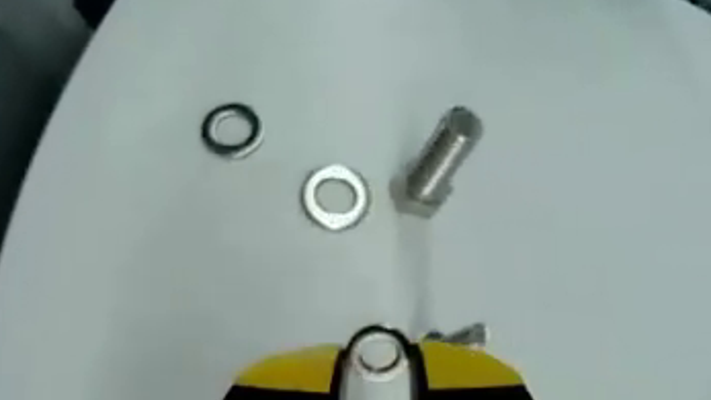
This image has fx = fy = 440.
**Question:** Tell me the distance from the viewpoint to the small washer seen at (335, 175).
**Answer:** The camera is 23.5 cm from the small washer seen at (335, 175).

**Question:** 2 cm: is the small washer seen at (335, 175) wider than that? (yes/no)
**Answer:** Yes.

